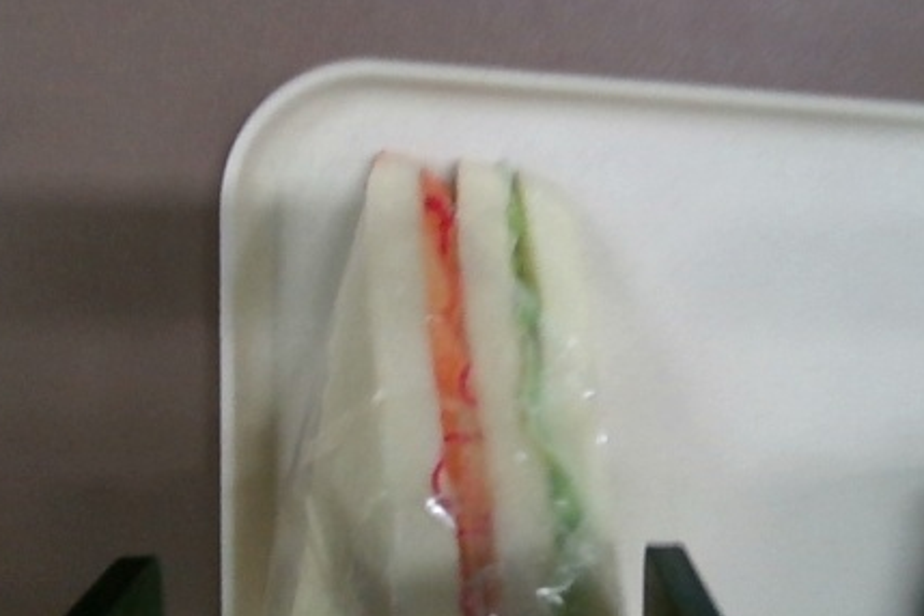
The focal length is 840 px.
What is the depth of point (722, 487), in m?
0.228
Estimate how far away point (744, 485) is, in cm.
22.8
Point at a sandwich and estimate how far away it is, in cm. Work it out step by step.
Pixel: (479, 464)
Edge pixels: (300, 471), (597, 471)
Size in the image = 597 − 300 = 297 px
Actual size ≈ 6.2 cm
Depth = focal length × actual size ÷ size in the image = 840 × 6.2 ÷ 297 = 17.5 cm
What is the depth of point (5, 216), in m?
0.197
